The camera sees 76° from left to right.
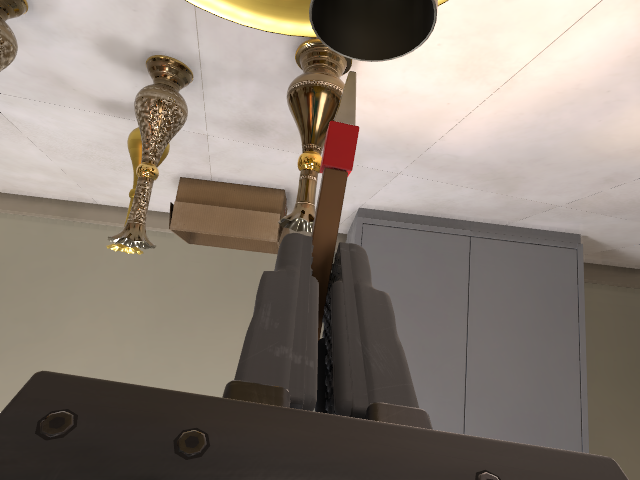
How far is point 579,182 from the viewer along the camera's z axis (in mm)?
1171

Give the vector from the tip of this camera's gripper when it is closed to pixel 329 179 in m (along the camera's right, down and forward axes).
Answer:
(0.004, -0.034, 0.001)

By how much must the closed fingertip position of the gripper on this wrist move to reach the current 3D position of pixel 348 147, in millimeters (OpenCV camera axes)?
(11, -47, 2)

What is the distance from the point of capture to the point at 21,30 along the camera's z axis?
2.595ft

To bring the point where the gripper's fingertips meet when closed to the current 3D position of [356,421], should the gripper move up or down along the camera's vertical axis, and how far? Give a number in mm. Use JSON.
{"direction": "down", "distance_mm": 17}

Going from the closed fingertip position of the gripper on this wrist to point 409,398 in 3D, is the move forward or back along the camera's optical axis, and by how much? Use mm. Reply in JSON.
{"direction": "back", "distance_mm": 68}

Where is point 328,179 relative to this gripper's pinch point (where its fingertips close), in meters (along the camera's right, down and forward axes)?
(0.004, -0.034, 0.001)

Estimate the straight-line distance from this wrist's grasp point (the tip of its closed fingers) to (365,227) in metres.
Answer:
1.46

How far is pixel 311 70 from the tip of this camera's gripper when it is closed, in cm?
66.3

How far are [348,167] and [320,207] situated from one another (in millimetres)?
18

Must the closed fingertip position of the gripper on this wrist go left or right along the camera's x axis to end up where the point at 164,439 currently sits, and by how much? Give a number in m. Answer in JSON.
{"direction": "left", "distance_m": 0.020}

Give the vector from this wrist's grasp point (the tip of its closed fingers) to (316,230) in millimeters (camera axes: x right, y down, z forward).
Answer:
(-1, -15, -2)

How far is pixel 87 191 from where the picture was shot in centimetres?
184.5

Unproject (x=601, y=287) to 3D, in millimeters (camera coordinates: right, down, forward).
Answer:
(1422, 240, 2073)

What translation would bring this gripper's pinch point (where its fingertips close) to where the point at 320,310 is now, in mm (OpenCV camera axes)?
(1, 14, -5)

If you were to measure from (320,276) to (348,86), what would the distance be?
0.247 feet

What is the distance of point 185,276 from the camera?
2.00 meters

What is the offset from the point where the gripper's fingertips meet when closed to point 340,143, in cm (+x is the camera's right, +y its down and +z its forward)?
(0.8, -4.8, 0.1)

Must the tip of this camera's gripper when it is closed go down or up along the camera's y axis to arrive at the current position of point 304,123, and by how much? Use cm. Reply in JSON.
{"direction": "up", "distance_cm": 21.4}
